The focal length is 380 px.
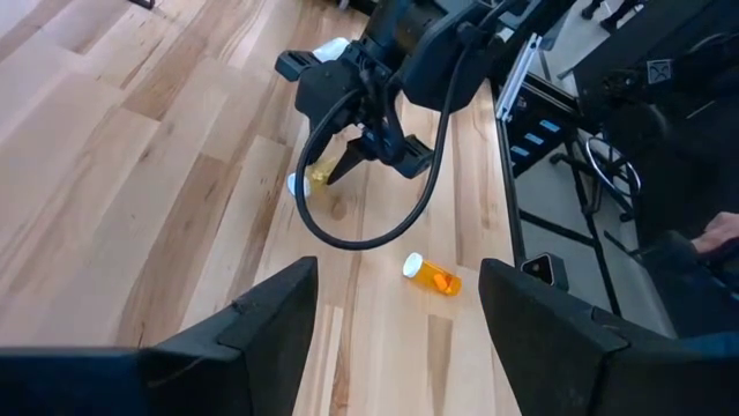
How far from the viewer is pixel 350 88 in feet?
0.994

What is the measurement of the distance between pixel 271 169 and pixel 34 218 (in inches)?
7.79

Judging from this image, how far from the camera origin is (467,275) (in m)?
0.447

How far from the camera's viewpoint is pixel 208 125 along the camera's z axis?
391 millimetres

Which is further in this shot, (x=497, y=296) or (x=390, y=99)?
(x=390, y=99)

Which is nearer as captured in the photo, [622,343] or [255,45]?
[622,343]

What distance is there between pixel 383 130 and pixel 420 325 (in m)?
0.203

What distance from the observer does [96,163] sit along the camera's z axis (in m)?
0.321

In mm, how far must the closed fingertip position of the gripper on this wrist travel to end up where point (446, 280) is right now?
321

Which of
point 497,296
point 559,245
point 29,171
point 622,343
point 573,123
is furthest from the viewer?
point 559,245

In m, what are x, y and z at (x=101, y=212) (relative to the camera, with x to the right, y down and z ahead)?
(-0.222, 0.001, 0.304)

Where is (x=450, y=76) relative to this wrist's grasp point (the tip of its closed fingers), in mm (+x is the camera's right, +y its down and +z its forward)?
(50, -121, 175)

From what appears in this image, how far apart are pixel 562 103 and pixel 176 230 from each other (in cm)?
75.9

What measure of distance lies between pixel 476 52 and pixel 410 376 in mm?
286

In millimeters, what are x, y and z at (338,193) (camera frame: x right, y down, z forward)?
(-37, -20, 424)

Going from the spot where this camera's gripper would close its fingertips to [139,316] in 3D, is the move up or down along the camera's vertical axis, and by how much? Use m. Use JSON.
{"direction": "down", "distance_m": 0.060}

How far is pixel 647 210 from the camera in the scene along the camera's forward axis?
2.272 metres

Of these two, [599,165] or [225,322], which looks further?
[599,165]

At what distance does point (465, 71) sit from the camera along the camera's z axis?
0.278 metres

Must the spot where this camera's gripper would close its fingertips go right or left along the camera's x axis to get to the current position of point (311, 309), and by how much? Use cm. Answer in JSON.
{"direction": "left", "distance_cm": 2.5}

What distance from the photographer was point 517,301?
8.5 cm

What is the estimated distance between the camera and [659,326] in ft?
6.676

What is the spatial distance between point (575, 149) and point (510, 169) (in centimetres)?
228.6

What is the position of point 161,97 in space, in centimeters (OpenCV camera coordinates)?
(-21.7, -11.7, 38.3)

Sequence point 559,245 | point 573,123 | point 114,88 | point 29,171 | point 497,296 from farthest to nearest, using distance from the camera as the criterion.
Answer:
1. point 559,245
2. point 573,123
3. point 114,88
4. point 29,171
5. point 497,296

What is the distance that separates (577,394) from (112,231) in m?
0.341

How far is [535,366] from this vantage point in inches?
3.12
